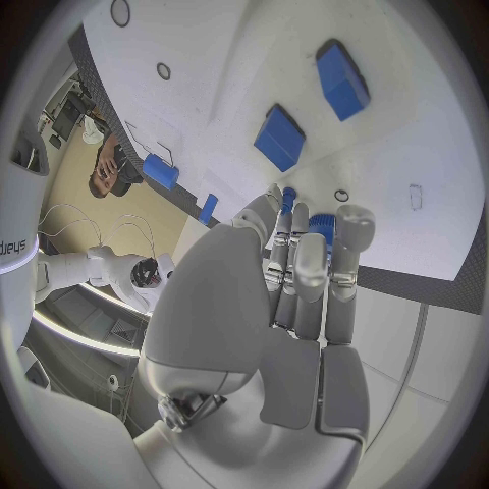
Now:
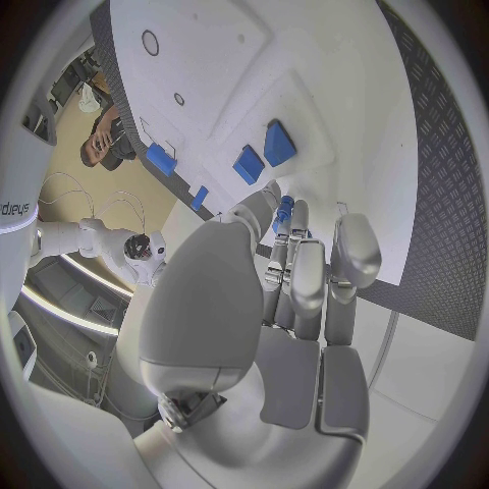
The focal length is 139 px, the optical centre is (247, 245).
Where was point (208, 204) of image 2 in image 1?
[219, 214]
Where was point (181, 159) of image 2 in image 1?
[182, 164]
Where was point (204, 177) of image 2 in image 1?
[211, 182]
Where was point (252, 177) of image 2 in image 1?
[290, 155]
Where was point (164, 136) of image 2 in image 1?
[155, 136]
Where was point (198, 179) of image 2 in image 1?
[204, 187]
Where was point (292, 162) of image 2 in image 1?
[356, 123]
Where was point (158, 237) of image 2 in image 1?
[166, 260]
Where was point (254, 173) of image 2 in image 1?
[292, 148]
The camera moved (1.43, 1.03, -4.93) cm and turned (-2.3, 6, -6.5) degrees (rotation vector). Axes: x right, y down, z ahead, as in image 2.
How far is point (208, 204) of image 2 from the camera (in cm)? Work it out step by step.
Same point in image 1: (219, 214)
Lens distortion: too large to triangulate
Depth ≈ 33.6 cm
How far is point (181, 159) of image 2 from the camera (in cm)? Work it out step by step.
Same point in image 1: (182, 164)
Lens distortion: too large to triangulate
Depth ≈ 22.0 cm
